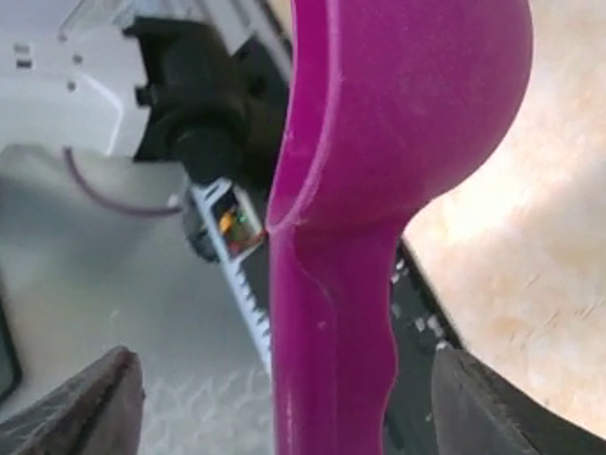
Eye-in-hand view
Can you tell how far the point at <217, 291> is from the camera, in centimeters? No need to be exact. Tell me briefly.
From the viewpoint of this photo, the point at <217, 291> is 59cm away.
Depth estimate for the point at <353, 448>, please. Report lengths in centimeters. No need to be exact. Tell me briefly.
The point at <353, 448> sits 15cm from the camera.
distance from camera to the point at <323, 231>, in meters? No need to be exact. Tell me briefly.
In this image, the depth of the point at <323, 231> is roughly 0.14m.
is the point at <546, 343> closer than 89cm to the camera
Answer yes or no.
Yes
